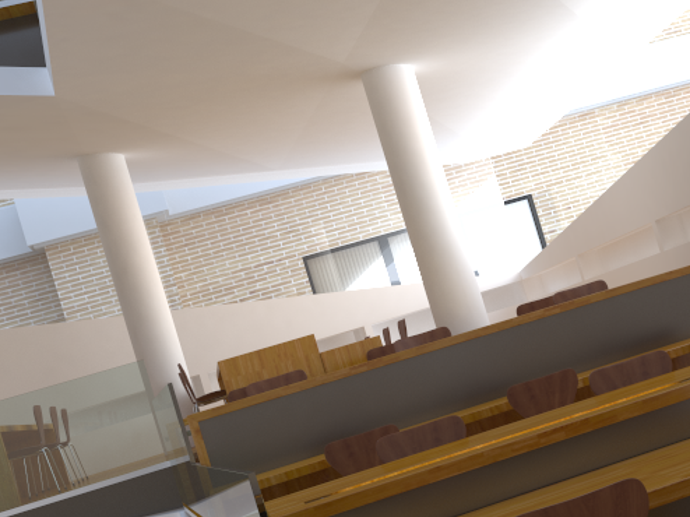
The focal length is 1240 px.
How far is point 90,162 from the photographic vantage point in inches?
475

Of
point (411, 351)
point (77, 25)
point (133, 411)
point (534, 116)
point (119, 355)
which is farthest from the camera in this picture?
point (119, 355)

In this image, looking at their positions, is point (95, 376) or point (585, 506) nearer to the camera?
point (585, 506)

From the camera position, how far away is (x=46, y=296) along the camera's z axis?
548 inches

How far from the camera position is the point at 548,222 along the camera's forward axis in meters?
13.1

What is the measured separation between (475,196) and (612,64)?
4.50m

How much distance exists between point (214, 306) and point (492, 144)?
3661 millimetres

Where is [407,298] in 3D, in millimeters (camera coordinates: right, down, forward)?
(708, 453, 14092)

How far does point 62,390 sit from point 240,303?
4782mm

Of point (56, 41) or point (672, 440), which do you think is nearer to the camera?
point (672, 440)

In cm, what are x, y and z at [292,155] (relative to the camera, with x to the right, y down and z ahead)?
(-54, -108, 1337)

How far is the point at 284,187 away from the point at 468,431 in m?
7.80

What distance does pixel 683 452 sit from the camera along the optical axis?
12.7 feet

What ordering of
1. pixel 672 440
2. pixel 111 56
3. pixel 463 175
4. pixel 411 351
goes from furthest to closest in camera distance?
1. pixel 463 175
2. pixel 111 56
3. pixel 411 351
4. pixel 672 440

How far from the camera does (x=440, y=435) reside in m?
5.19

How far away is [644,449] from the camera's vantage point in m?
4.13

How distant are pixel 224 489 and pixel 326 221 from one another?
9.39 m

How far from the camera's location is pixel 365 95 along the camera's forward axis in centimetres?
1097

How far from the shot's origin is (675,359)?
7.05m

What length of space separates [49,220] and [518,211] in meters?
5.19

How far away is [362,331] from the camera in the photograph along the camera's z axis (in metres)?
14.2

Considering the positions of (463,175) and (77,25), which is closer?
(77,25)

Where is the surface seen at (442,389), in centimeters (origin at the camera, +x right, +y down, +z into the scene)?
(54, 73, 694)
